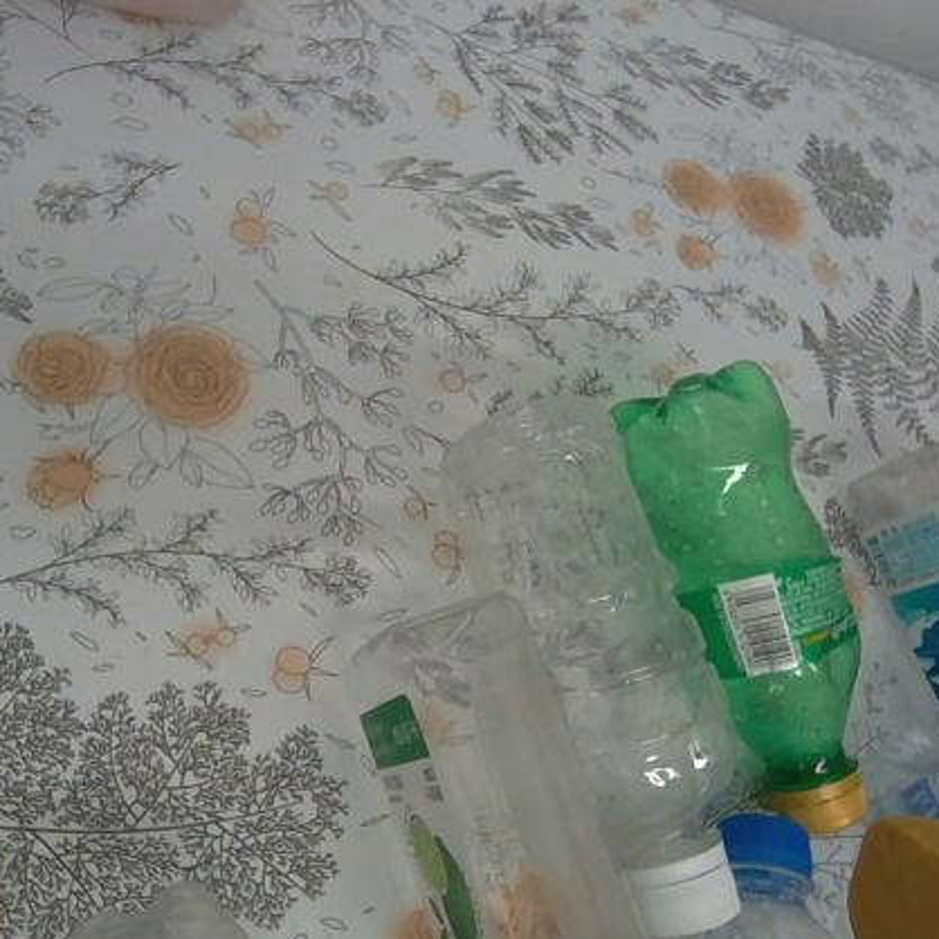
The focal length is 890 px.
Operator: I want to know the distance between the gripper fingertips and the green bottle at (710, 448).
Robot: 22.8 cm
Operator: My fingers vs the white cap at (686, 897): how far apart, left to right?
Robot: right: 7.9 cm
Operator: Is 40 cm more than the distance from the fingertips to the gold cap at (834, 807)?
Robot: yes
Operator: What advance is still needed to bring the fingertips level with the white cap at (686, 897)?
Robot: 11.7 cm
